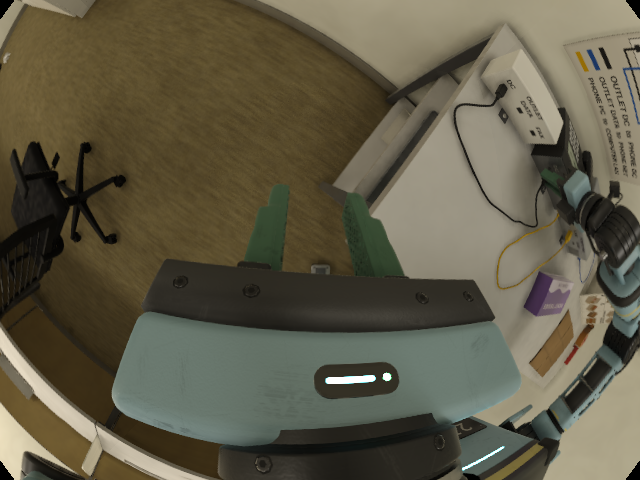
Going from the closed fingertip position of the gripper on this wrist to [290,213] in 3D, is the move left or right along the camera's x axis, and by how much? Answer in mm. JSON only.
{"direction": "left", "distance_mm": 134}

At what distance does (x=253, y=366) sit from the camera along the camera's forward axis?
4.2 cm

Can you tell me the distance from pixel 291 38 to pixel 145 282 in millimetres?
1520

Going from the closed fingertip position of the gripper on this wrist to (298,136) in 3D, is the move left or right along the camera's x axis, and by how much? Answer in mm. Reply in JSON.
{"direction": "left", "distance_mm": 94}

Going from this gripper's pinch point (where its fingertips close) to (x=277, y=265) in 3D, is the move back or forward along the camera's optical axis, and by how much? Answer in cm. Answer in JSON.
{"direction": "back", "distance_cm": 6.4}

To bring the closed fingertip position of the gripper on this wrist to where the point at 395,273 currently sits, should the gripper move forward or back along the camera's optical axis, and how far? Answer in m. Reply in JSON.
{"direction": "back", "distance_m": 0.059}

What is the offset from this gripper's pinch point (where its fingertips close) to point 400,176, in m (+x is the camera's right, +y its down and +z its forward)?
(0.121, -0.068, 0.171)

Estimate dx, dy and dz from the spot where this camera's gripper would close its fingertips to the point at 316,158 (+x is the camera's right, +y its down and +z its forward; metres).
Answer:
(-0.014, -0.342, 0.860)

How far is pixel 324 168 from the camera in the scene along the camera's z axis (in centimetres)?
102.8

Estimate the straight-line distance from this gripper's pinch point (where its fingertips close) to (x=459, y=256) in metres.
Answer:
0.346

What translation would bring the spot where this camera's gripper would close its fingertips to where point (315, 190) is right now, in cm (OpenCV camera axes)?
(-1.8, -20.1, 90.4)

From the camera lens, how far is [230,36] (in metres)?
0.771

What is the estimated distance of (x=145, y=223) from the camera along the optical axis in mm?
997

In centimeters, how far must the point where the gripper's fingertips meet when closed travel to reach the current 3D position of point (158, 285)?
11.3

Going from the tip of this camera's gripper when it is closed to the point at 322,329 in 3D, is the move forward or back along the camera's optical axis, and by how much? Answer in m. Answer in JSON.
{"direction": "back", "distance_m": 0.097}

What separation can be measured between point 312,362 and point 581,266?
1086mm

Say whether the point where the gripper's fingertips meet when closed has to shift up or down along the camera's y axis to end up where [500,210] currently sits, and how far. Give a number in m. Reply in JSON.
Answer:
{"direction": "up", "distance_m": 0.032}

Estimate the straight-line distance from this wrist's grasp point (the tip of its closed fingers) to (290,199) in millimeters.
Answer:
928

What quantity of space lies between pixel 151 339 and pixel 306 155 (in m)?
1.042

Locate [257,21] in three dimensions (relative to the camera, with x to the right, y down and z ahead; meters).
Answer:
(-0.305, -1.067, 0.760)
